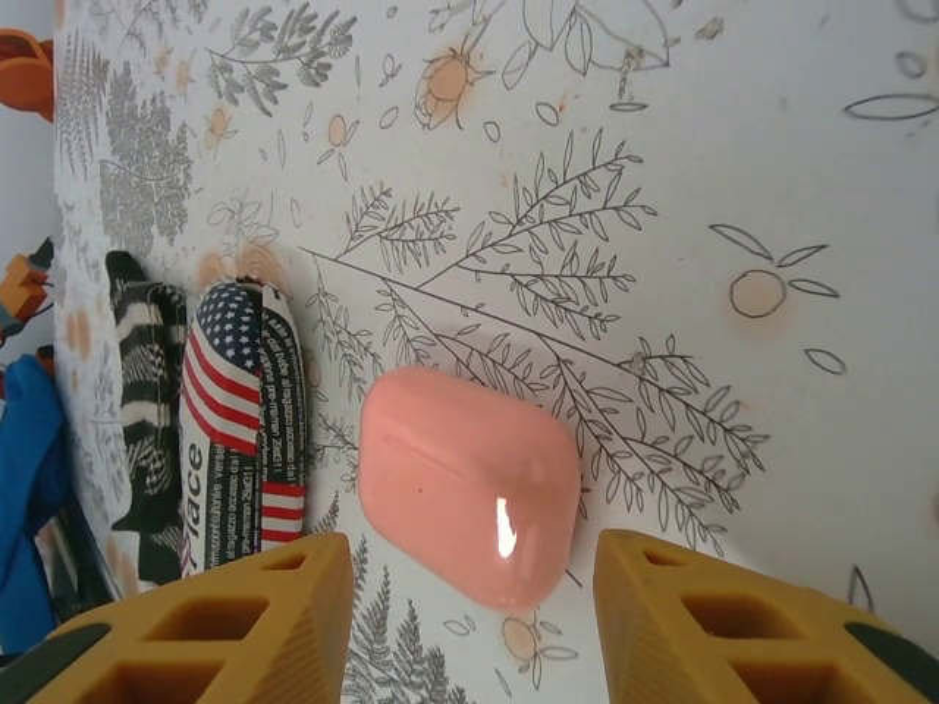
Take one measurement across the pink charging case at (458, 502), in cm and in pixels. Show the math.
Physical size ≈ 4.0 cm
Opposite edges: (434, 571), (497, 394)
Size in pixels = sqrt((497 - 434)^2 + (571 - 394)^2) = 188 px
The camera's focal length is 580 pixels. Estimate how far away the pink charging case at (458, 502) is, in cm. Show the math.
Depth = focal length * physical size / size in pixels = 580 * 4.0 / 188 = 12.3 cm
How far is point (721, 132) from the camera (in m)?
0.097
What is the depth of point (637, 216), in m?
0.108
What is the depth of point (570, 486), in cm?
11.2
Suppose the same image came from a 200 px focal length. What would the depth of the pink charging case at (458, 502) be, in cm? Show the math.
Depth = focal length * physical size / size in pixels = 200 * 4.0 / 188 = 4.3 cm
